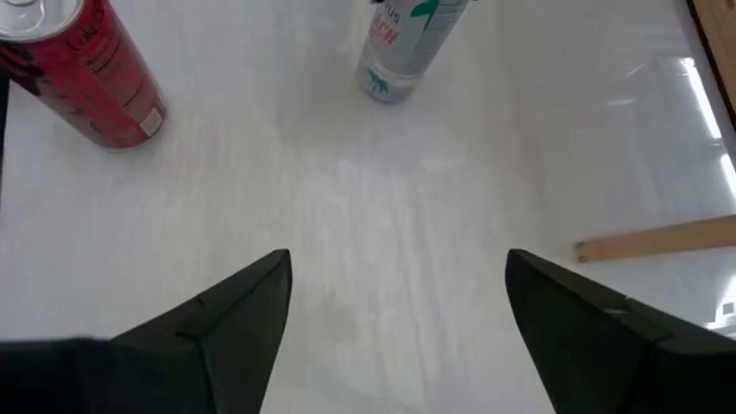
The can located at (70, 56) sits on which side of the fingers, left or right? -> Should be left.
would 5.3 centimetres of forward travel leave the gripper short of the can located at (70, 56)
(Y/N) -> Y.
Up-down offset from the TCP line to the can located at (70, 56), per the wrist camera (cm)? -> Estimate: 6.1 centimetres up.
